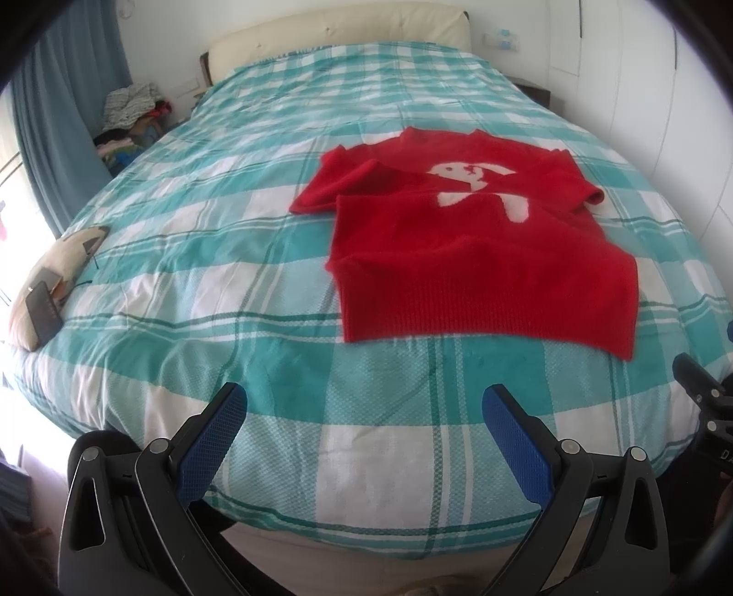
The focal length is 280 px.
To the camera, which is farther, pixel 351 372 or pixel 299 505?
pixel 351 372

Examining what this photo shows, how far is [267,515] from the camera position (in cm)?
15.3

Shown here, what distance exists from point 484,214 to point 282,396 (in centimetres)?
26.6

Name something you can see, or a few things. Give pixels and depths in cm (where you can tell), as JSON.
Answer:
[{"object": "small red knitted sweater", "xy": [463, 248], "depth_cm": 24.3}, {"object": "blue curtain", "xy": [55, 115]}, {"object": "teal-and-white checked bed", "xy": [229, 257], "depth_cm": 31.8}]

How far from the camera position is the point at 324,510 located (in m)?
0.150

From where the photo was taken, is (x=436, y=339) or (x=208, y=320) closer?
(x=436, y=339)

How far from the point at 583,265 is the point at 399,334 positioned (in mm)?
215

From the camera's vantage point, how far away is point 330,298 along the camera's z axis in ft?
0.851

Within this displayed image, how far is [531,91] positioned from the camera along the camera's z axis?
106.3 cm

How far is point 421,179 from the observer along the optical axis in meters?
0.358

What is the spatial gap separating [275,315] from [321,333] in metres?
0.052

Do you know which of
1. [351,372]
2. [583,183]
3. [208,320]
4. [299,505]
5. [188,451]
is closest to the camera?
[188,451]

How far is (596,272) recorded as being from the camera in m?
0.223

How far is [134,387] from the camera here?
0.647 feet

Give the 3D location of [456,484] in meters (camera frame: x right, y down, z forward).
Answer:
(0.060, 0.117, 0.150)

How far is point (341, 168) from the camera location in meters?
0.356

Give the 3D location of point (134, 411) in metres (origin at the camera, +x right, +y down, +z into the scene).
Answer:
(-0.211, 0.098, 0.183)

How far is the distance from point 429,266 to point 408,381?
0.330ft
